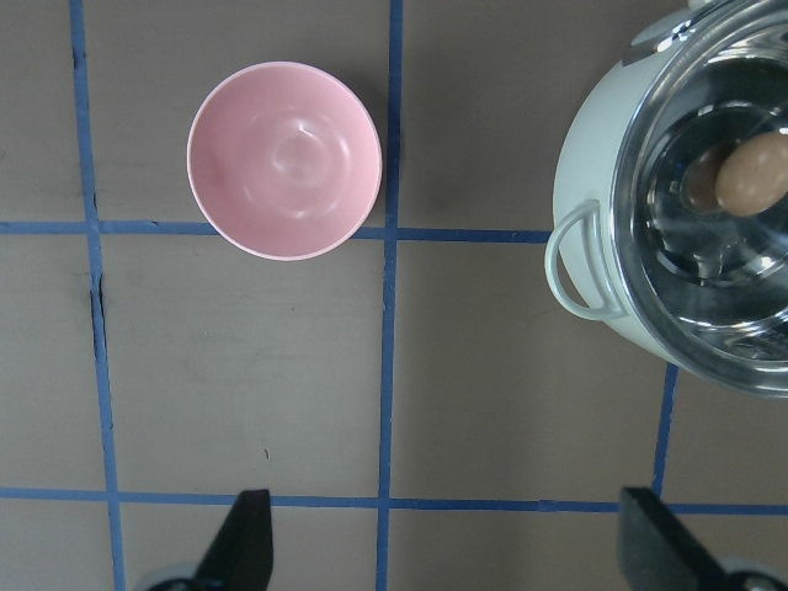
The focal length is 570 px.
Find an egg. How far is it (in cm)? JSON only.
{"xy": [751, 184], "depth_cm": 37.8}
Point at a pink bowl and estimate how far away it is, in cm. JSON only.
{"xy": [283, 153], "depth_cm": 43.8}
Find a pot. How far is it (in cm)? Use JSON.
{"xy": [685, 280], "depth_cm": 41.6}
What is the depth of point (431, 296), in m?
0.469
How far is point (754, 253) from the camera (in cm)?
41.3
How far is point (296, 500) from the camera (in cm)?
50.6
